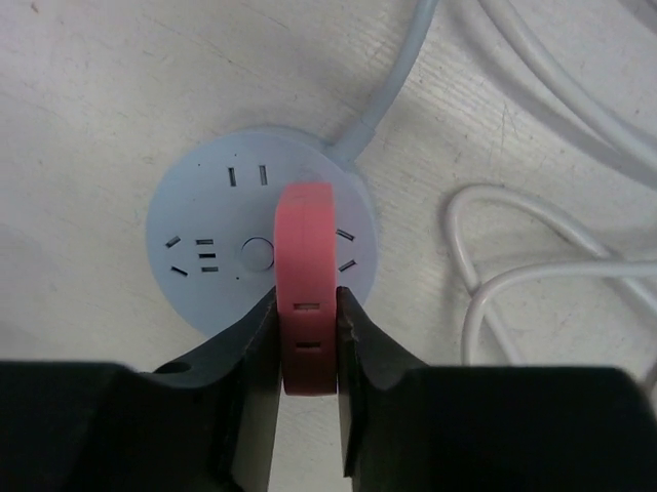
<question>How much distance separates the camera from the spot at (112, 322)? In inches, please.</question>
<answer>8.8 in</answer>
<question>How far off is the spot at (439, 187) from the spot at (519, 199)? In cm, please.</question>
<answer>3.5 cm</answer>
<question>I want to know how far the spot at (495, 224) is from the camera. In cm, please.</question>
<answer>18.5 cm</answer>
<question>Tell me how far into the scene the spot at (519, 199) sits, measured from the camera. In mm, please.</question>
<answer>176 mm</answer>
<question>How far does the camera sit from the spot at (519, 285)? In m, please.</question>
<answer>0.195 m</answer>
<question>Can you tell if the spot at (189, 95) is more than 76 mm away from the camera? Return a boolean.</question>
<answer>true</answer>
